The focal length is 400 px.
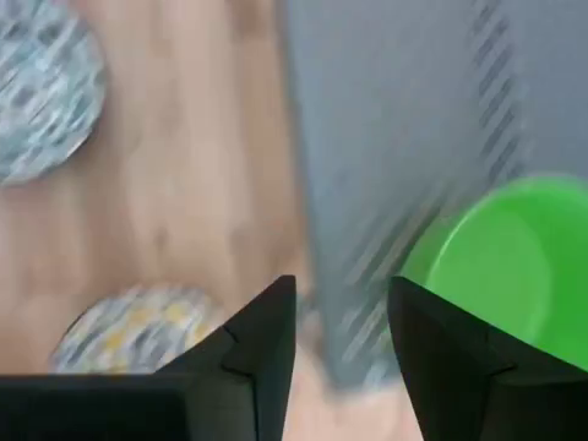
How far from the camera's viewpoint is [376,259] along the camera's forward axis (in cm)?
20.2

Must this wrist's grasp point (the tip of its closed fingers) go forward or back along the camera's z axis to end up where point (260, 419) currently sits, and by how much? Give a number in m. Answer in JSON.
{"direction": "back", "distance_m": 0.045}

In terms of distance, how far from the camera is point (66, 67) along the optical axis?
0.271 meters

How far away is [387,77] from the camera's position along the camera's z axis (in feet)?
0.653

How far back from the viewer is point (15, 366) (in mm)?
290

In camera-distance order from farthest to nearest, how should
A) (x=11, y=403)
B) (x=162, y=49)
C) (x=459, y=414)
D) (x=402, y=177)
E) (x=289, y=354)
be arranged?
(x=162, y=49) > (x=402, y=177) > (x=289, y=354) > (x=459, y=414) > (x=11, y=403)

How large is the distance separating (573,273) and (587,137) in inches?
3.40

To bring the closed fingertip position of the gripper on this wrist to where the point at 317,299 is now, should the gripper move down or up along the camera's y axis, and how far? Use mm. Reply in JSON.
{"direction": "down", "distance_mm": 21}

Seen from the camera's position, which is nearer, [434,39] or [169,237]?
[434,39]

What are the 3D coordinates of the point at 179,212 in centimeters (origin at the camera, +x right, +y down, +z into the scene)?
(-8.9, -0.6, 31.0)

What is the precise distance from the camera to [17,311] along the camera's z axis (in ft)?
0.948

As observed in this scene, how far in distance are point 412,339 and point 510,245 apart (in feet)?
0.488

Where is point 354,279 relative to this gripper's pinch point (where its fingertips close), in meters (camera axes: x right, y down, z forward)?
(0.017, 0.011, 0.092)

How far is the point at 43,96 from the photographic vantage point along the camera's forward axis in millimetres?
277

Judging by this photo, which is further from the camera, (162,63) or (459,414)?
(162,63)

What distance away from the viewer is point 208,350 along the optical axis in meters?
0.066

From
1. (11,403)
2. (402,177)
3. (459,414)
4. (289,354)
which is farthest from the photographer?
(402,177)

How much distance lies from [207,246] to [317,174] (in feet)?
0.498

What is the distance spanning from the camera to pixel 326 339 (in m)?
0.202

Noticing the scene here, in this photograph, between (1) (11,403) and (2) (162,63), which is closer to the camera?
(1) (11,403)

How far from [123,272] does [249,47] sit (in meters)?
0.201

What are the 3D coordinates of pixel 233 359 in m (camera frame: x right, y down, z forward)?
(-0.010, 0.022, 0.063)

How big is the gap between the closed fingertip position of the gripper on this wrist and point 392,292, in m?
0.014

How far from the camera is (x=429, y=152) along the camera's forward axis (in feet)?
0.675

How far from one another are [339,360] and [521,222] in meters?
0.118

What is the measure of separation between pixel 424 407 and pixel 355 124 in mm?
144

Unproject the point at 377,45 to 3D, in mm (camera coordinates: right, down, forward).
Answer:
(42, -87, 197)
